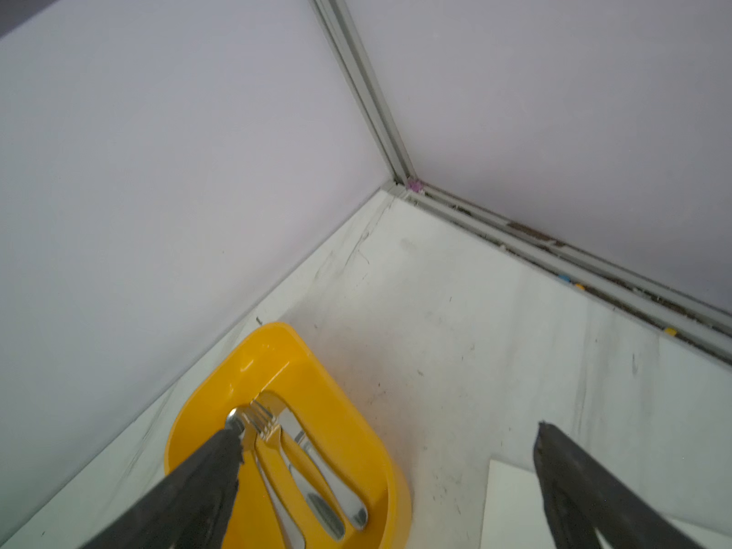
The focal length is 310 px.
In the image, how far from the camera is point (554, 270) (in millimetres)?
309

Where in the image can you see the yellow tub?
[352, 428]

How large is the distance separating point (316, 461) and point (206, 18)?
45.8 cm

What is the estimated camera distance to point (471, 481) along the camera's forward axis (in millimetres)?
235

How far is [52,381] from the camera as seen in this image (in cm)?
42.4

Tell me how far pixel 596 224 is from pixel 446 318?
168mm

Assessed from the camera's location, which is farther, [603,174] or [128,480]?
[128,480]

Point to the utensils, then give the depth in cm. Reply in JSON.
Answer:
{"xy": [328, 475], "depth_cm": 28.6}

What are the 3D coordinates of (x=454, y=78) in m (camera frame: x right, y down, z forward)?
(0.092, -0.189, 0.308)

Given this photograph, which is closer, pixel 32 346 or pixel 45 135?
pixel 45 135

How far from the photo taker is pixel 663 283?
265mm

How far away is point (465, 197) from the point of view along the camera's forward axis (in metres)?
0.429

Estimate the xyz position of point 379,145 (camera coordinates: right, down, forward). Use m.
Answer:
(0.024, -0.201, 0.507)

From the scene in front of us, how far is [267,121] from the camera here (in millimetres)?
421

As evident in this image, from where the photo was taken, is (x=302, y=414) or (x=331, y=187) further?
(x=331, y=187)

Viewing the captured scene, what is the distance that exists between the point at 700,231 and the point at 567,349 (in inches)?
4.95

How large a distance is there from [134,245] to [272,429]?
0.279 metres

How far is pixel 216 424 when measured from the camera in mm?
354

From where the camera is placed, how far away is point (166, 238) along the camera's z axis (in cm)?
42.1
